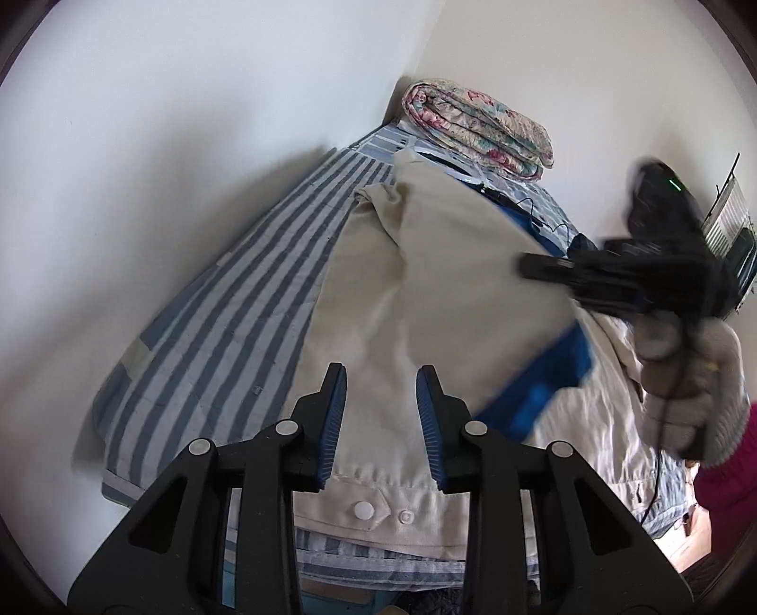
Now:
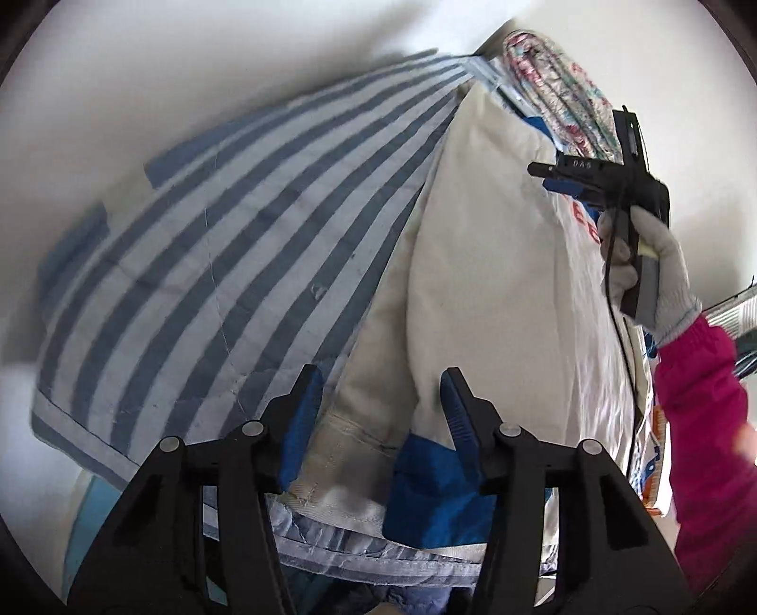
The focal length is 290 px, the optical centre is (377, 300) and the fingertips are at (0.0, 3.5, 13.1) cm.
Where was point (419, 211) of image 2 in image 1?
[318, 314]
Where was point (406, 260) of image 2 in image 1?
[313, 354]
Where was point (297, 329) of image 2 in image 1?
[248, 414]
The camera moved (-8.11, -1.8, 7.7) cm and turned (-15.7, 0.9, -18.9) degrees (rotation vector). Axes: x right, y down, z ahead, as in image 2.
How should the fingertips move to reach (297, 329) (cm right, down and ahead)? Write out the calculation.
Same point in image 1: (248, 414)
Lens distortion: too large to triangulate
Depth by eye ≈ 13.1 cm
Right of the camera = (x − centre x) × depth / focal length = (297 − 377) × 13.1 / 290 = -3.6 cm
Down from the camera = (y − centre y) × depth / focal length = (329 − 300) × 13.1 / 290 = 1.3 cm
From the fingertips = (right, down, depth) − fingertips = (-3.6, 1.3, 13.1) − (0.0, 3.5, 13.1) = (-3.6, -2.2, 0.0) cm
Would closing now pinch that exact spot? no
